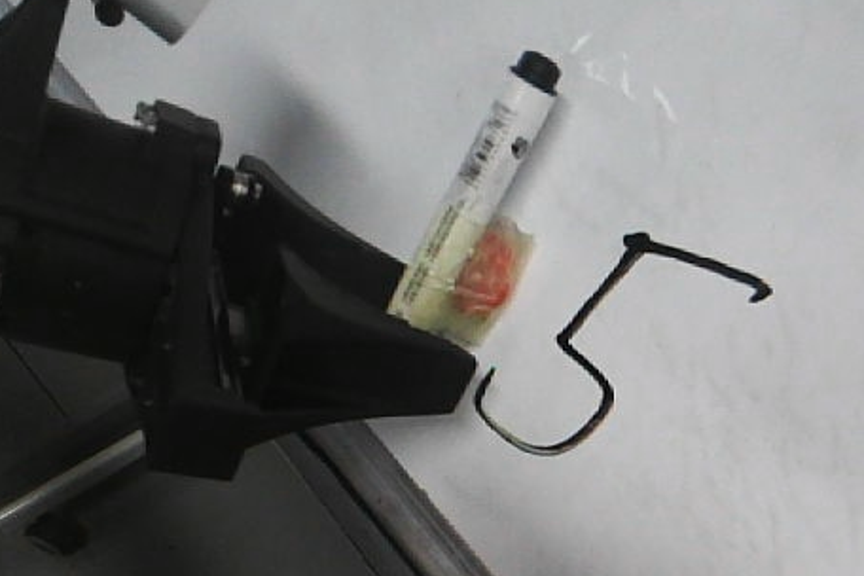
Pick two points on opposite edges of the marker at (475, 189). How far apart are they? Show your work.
True span ≈ 1.6 cm
Opposite edges: (456, 179), (501, 202)
Apparent span = sqrt((501 - 456)^2 + (202 - 179)^2) = 51 px
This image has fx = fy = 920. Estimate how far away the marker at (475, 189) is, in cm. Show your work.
Distance from the camera = focal length * true span / apparent span = 920 * 1.6 / 51 = 28.9 cm
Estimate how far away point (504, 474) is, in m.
0.313
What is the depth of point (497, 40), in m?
0.306
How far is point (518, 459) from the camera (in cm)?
30.9
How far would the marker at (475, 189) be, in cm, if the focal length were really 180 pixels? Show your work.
Distance from the camera = focal length * true span / apparent span = 180 * 1.6 / 51 = 5.6 cm
